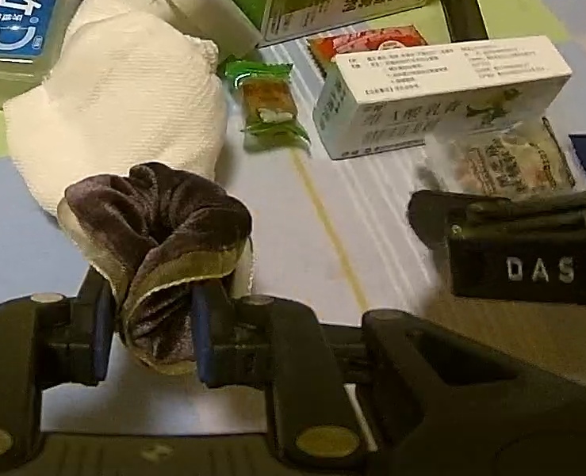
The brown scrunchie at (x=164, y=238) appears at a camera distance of 14.3 centimetres.
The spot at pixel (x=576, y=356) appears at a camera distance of 23.6 centimetres.
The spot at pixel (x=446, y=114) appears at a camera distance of 25.0 centimetres.
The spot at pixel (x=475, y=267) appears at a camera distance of 17.7 centimetres.
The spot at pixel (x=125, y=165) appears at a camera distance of 19.3 centimetres.
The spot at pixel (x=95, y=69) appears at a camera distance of 19.3 centimetres.
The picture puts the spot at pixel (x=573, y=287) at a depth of 15.6 centimetres.
